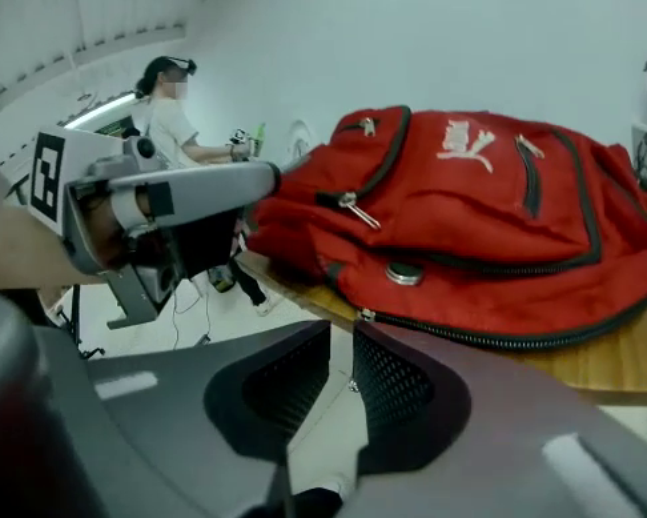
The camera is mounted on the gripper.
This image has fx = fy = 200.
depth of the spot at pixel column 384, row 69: About 0.666 m from the camera.
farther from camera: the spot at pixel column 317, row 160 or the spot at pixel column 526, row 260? That would be the spot at pixel column 317, row 160.
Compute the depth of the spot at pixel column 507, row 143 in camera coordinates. That's 0.123 m.
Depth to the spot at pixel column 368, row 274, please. That's 0.160 m.
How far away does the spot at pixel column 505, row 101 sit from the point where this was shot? It's 0.446 m away.
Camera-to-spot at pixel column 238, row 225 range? It's about 0.151 m away.
